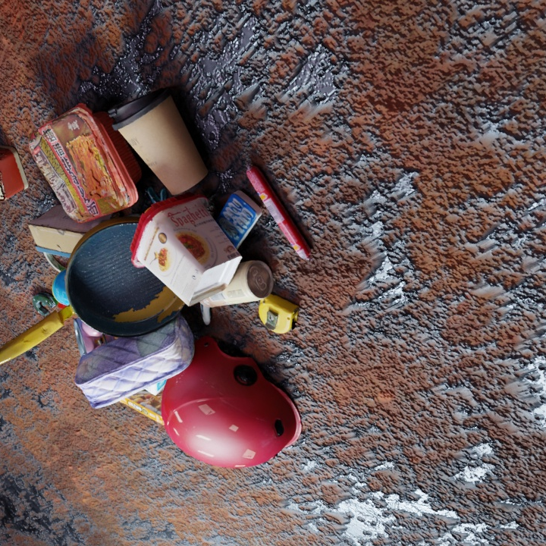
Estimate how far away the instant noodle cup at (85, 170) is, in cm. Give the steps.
Edges: (61, 115), (119, 211)
True size across the view ≈ 17.3 cm
Size in pixels = √((119 - 61)² + (211 - 115)²) = 112 px
Focal length ≈ 700 px
Distance = focal length · true size / size in pixels = 700 · 17.3 / 112 = 108.1 cm
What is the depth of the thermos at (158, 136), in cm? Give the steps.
Edges: (136, 99), (182, 193)
True size across the view ≈ 14.2 cm
Size in pixels = √((182 - 136)² + (193 - 99)²) = 105 px
Distance = focal length · true size / size in pixels = 700 · 14.2 / 105 = 94.7 cm
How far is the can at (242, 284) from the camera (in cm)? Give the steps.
Edges: (211, 307), (259, 260)
True size across the view ≈ 9.8 cm
Size in pixels = √((259 - 211)² + (307 - 260)²) = 67 px
Distance = focal length · true size / size in pixels = 700 · 9.8 / 67 = 102.4 cm
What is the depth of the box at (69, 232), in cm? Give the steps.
Edges: (28, 227), (109, 216)
True size across the view ≈ 14.0 cm
Size in pixels = √((109 - 28)² + (227 - 216)²) = 82 px
Distance = focal length · true size / size in pixels = 700 · 14.0 / 82 = 119.5 cm
